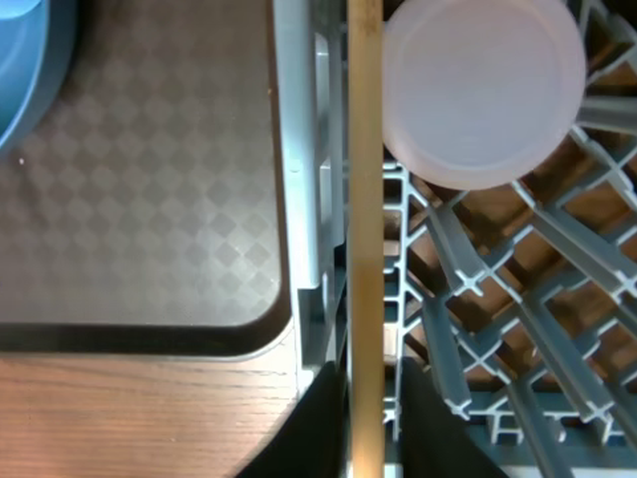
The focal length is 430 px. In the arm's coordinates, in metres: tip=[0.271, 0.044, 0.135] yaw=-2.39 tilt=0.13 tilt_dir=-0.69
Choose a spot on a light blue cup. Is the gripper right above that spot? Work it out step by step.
Light blue cup: pixel (5, 57)
Spot straight below the gripper: (365, 221)
Gap right in the picture ≈ -0.177 m
Gap up in the picture ≈ 0.082 m
Picture right, in the arm's axes = (cos(yaw), sin(yaw)) = (cos(-2.39), sin(-2.39)) = (-0.731, -0.683)
Picture up, in the arm's axes = (-sin(yaw), cos(yaw)) = (0.683, -0.731)
Move = gap right × picture right + gap up × picture up = -0.177 × (-0.731, -0.683) + 0.082 × (0.683, -0.731) = (0.185, 0.061) m
Goal = tip + move = (0.271, 0.044) + (0.185, 0.061) = (0.456, 0.105) m
Length of the move = √(0.185² + 0.061²) = 0.195 m
Lined up (within 0.02 m)? 0.195 ≥ 0.02, so no
